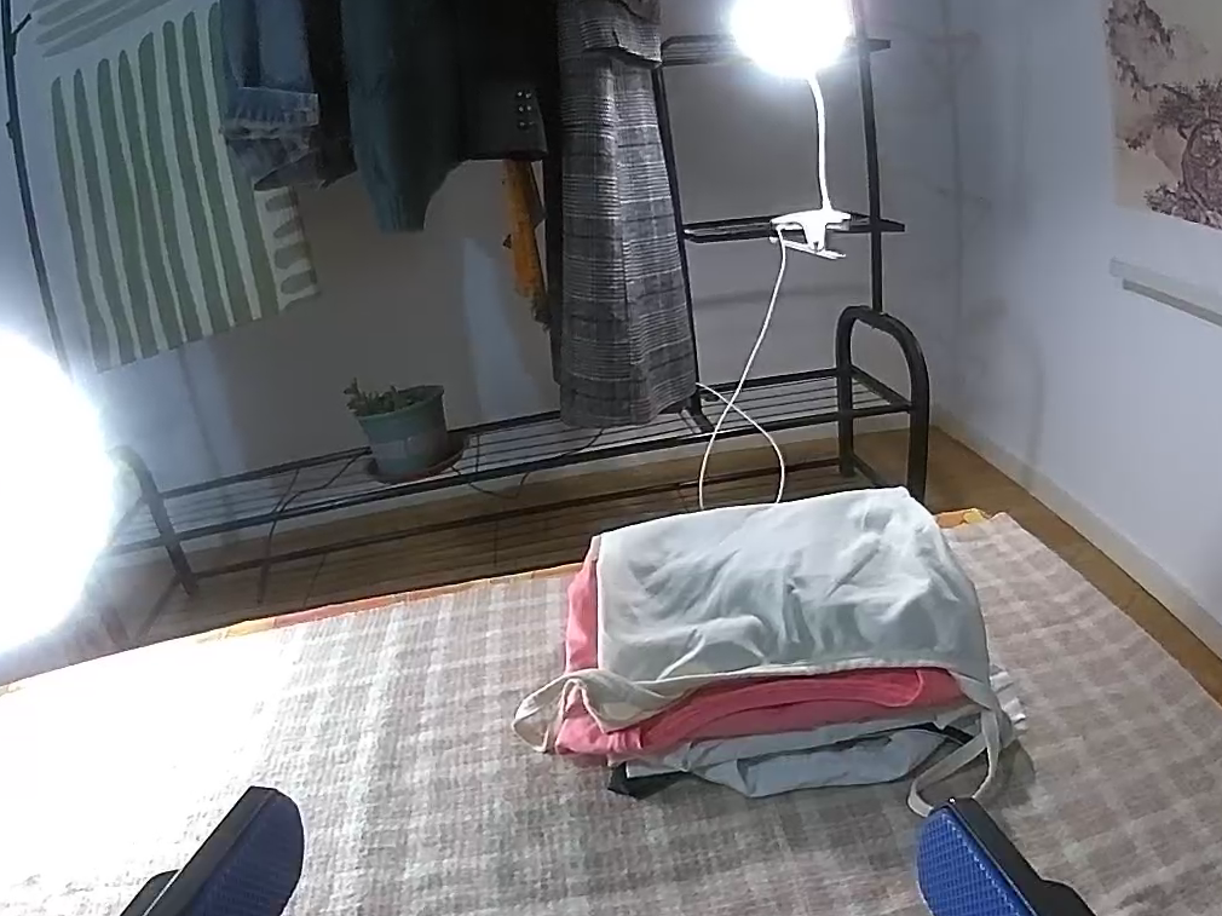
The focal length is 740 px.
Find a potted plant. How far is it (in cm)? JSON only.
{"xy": [401, 421], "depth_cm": 114.2}
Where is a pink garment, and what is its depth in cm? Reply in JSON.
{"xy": [777, 706], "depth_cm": 42.3}
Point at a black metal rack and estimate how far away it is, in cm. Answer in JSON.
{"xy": [508, 438], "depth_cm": 129.4}
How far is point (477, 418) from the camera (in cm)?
159.2
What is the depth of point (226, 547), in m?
1.517
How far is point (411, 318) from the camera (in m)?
1.463
